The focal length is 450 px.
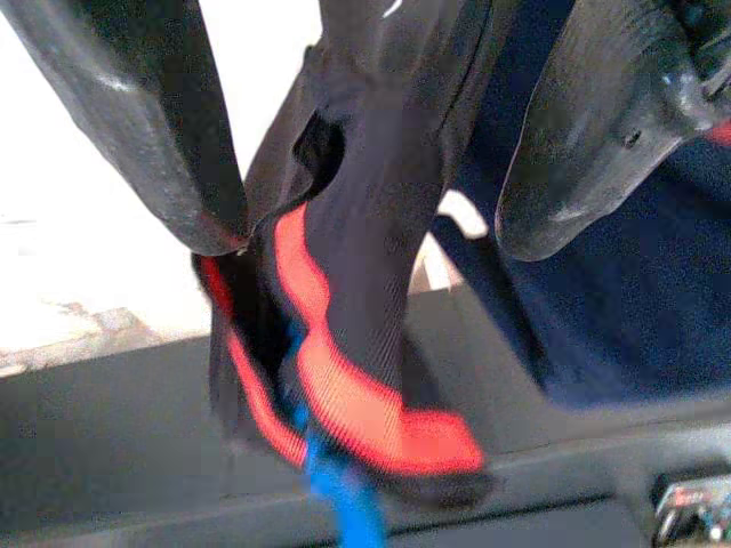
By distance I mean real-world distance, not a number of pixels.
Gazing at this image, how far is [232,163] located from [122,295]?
1084mm

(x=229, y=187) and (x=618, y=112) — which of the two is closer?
(x=618, y=112)

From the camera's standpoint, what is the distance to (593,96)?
0.063 metres

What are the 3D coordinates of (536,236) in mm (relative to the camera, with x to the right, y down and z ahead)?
(34, -9, 89)

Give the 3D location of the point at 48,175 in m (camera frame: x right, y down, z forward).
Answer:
(-0.603, -0.207, 0.845)

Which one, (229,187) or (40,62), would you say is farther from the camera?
(229,187)

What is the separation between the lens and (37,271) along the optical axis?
0.975 meters

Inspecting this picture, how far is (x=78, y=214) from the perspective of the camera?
89.8 cm

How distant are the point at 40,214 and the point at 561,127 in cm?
107.5

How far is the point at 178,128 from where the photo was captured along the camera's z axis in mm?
61

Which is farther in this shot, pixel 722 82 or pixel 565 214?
pixel 565 214

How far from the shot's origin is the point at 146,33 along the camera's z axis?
0.181ft

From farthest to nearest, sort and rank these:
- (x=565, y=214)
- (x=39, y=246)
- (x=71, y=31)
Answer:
(x=39, y=246), (x=565, y=214), (x=71, y=31)

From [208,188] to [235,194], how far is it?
0.060 ft

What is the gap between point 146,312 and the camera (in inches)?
41.89

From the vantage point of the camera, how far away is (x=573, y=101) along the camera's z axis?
0.066 m

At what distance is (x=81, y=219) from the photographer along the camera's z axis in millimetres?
905

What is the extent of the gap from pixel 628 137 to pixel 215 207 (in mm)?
67

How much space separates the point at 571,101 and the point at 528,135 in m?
0.016

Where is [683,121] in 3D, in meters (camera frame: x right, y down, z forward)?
(0.042, -0.022, 0.059)

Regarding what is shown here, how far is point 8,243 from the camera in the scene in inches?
36.53

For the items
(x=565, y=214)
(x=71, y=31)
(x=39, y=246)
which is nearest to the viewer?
(x=71, y=31)
